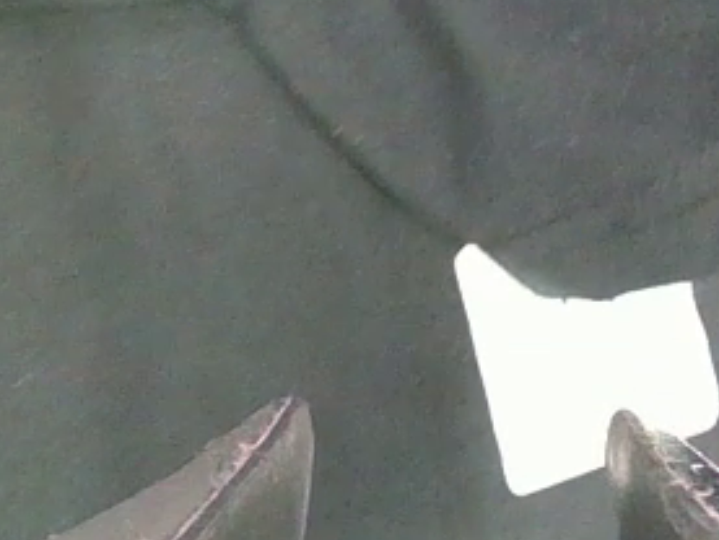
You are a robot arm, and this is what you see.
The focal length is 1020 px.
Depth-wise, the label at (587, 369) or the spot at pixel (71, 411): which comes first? the spot at pixel (71, 411)
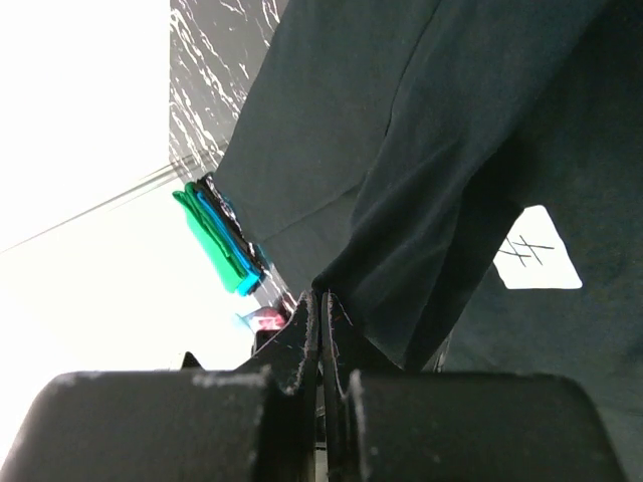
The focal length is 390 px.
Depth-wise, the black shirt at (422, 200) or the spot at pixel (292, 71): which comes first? the black shirt at (422, 200)
